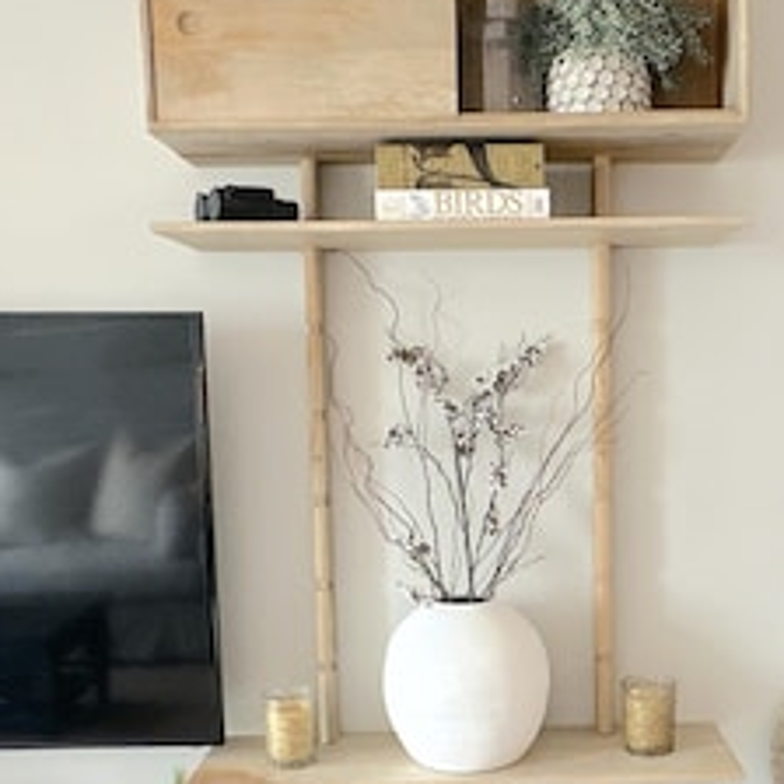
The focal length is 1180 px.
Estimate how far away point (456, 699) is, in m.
1.902
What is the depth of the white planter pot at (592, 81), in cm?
179.7
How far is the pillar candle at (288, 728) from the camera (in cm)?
194.4
